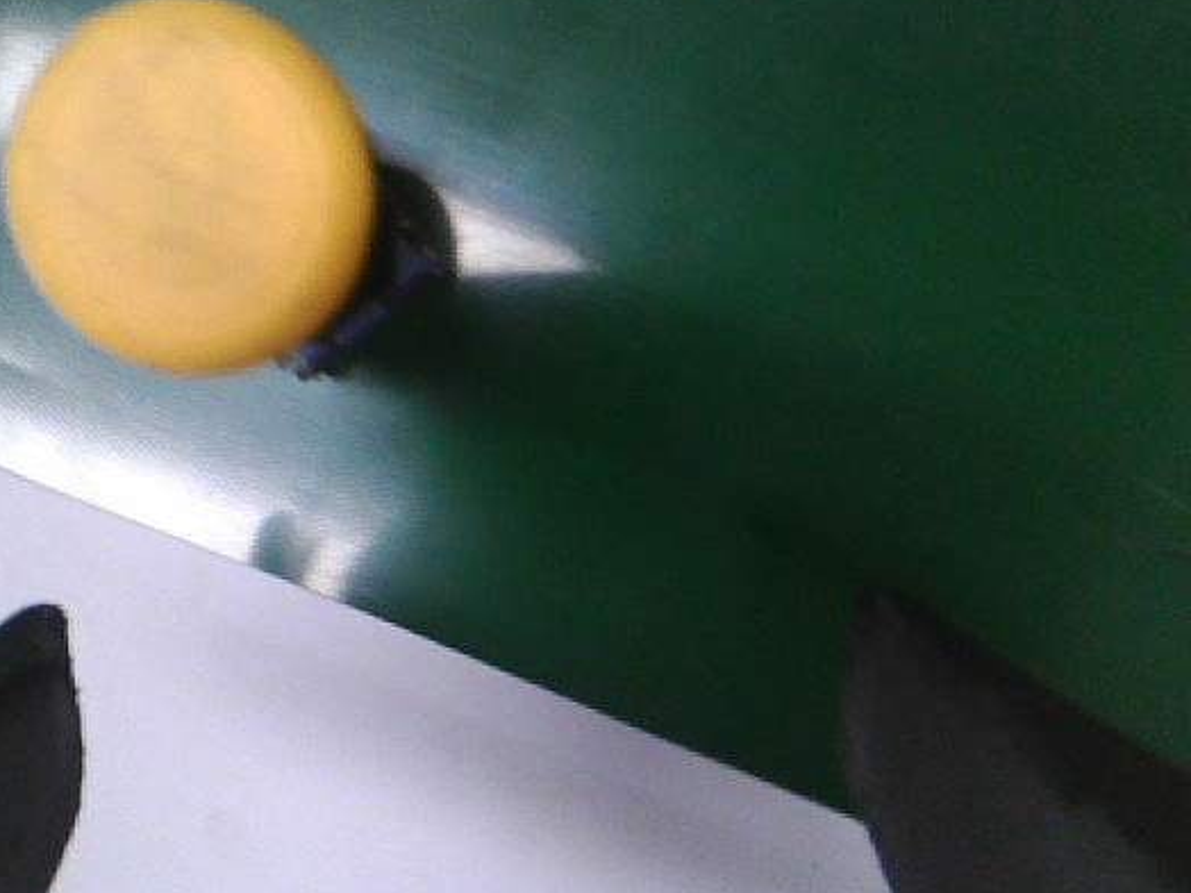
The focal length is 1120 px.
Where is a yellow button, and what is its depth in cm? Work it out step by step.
Position in the image: (187, 167)
Opposite edges: (17, 126), (367, 242)
Span in the image = √((367 − 17)² + (242 − 126)²) = 369 px
Real span ≈ 3.7 cm
Distance = focal length × real span ÷ span in the image = 1120 × 3.7 ÷ 369 = 11.2 cm
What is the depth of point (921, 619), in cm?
10.5
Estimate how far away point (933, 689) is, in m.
0.096
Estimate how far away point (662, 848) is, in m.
0.260
